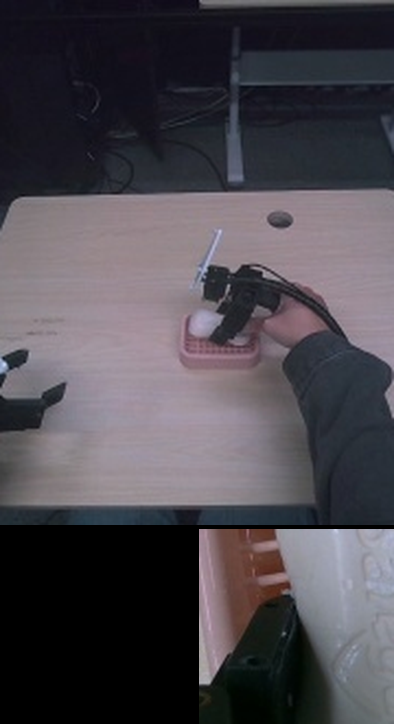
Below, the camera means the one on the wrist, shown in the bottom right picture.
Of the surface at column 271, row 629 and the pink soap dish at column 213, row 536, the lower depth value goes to the surface at column 271, row 629.
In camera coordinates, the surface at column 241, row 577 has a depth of 11.5 centimeters.
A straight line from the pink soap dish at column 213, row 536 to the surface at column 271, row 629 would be 4.5 centimeters long.
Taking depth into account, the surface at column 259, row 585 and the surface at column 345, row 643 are 5.4 centimeters apart.
